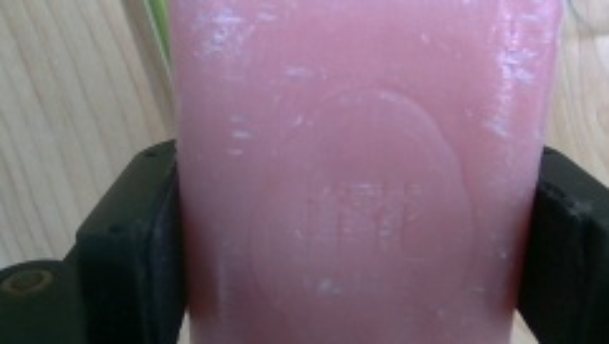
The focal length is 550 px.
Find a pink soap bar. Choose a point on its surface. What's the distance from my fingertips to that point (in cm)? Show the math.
Where the fingertips would meet: at (355, 193), depth ~ 11.2 cm
Pink soap bar: at (360, 173), depth ~ 7.0 cm
Ahead = object depth - fingertip depth = 7.0 - 11.2 = -4.2 cm
Right of the fingertips ~ -0.3 cm
Down from the fingertips ~ -0.5 cm
Total distance = sqrt(ahead**2 + right**2 + down**2) = sqrt((-4.2)**2 + (-0.3)**2 + (-0.5)**2) = 4.2 cm
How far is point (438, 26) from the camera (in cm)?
6.3
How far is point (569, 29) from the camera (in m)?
0.217
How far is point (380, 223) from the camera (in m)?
0.072
